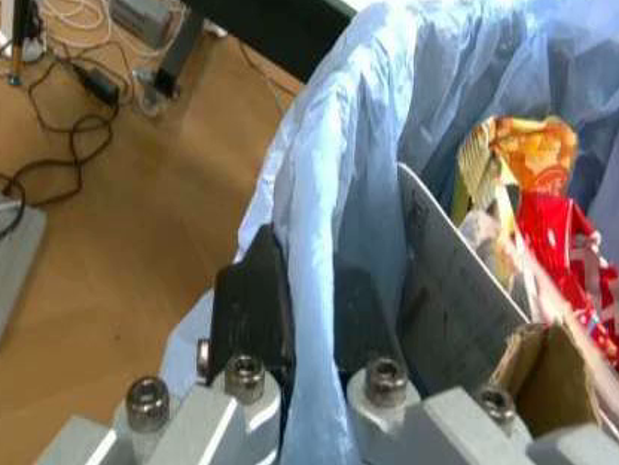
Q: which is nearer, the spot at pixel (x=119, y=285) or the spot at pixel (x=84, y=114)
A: When the spot at pixel (x=119, y=285) and the spot at pixel (x=84, y=114) are compared by distance to the camera, the closer is the spot at pixel (x=119, y=285).
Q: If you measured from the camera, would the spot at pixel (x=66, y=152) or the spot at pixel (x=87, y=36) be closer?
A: In the depth comparison of the spot at pixel (x=66, y=152) and the spot at pixel (x=87, y=36), the closer one is the spot at pixel (x=66, y=152).
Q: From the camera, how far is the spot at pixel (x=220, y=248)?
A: The estimated depth of the spot at pixel (x=220, y=248) from the camera is 1.20 m.
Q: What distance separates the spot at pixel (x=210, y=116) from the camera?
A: The photo places the spot at pixel (x=210, y=116) at a depth of 1.48 m.
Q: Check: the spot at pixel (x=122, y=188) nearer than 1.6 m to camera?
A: yes
